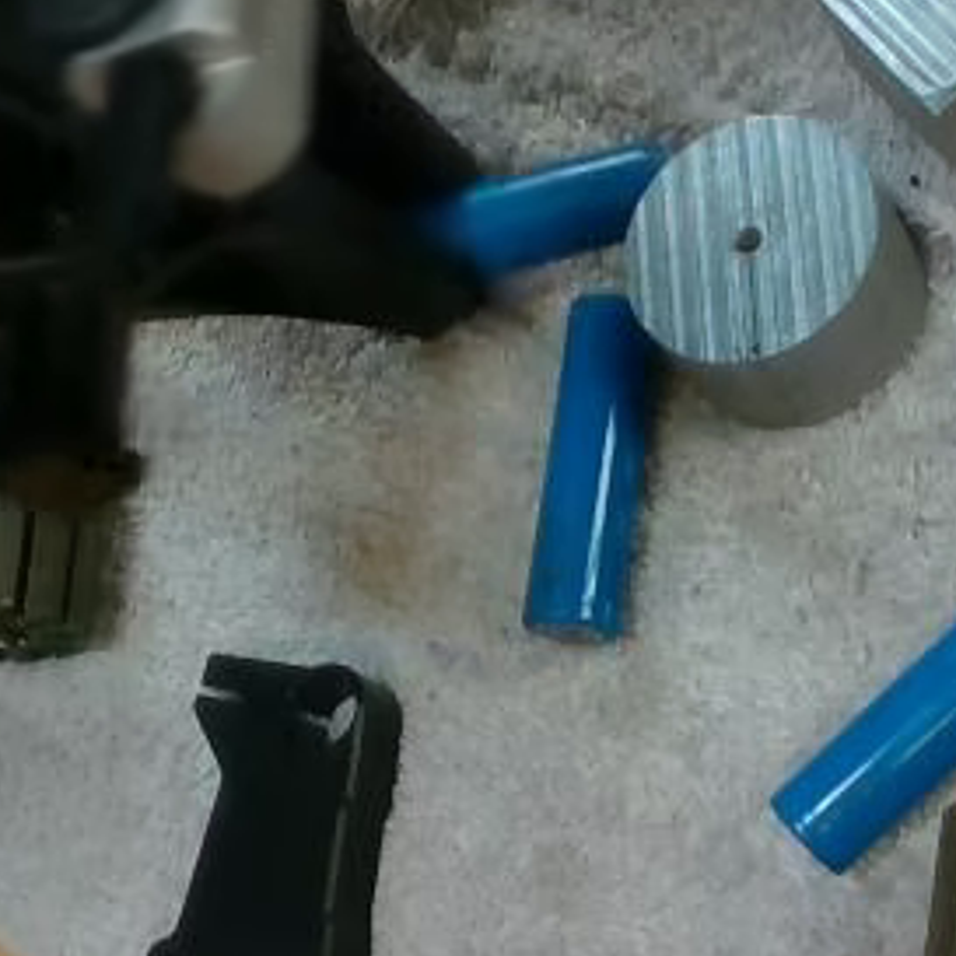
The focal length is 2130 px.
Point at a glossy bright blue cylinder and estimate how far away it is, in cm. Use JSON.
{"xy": [569, 208], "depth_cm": 41.1}
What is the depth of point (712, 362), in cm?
37.6
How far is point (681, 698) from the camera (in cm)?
38.8
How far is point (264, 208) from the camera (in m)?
0.356
